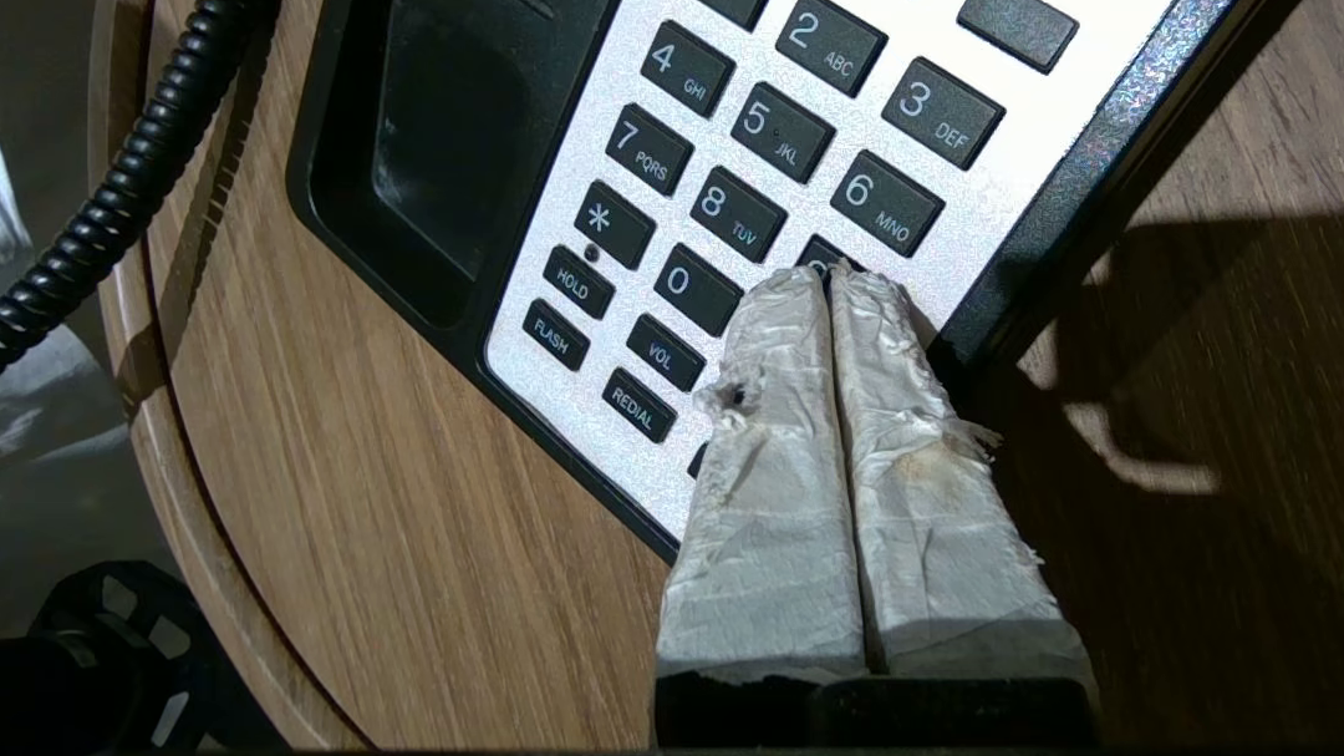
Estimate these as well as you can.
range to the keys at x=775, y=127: 12.0cm
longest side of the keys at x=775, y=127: 1.4cm
